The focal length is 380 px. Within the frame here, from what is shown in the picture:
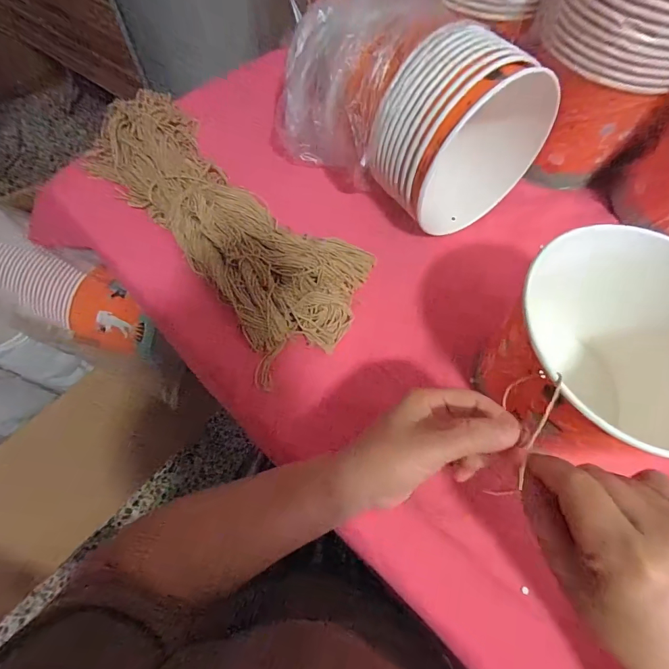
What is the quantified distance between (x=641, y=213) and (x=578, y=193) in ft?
0.24

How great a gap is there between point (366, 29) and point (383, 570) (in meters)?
0.50

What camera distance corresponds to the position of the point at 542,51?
404 millimetres

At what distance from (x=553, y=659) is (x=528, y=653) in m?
0.02

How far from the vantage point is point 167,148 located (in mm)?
424

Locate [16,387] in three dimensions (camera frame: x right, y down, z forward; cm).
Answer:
(-66.2, 11.0, 78.6)

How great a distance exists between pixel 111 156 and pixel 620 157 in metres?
0.59

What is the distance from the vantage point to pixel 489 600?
0.29 meters

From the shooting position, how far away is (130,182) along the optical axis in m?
0.43

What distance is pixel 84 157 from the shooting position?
0.46m

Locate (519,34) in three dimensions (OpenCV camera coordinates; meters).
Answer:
(0.198, -0.320, 0.402)

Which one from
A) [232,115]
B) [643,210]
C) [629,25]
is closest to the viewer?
[629,25]

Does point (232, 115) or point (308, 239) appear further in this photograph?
point (232, 115)

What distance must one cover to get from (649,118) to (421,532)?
469 mm

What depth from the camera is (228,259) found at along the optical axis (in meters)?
0.38

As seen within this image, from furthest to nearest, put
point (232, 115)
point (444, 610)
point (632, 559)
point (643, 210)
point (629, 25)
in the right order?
point (232, 115) > point (643, 210) > point (629, 25) > point (444, 610) > point (632, 559)

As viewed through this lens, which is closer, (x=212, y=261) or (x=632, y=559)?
(x=632, y=559)

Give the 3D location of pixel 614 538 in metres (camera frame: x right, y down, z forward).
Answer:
(0.127, 0.093, 0.172)

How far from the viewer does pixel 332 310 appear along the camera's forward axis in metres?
0.36

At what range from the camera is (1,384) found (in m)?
0.76

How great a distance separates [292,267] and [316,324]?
0.202 ft

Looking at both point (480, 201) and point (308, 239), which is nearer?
point (308, 239)

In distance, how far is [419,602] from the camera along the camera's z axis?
29.7 cm
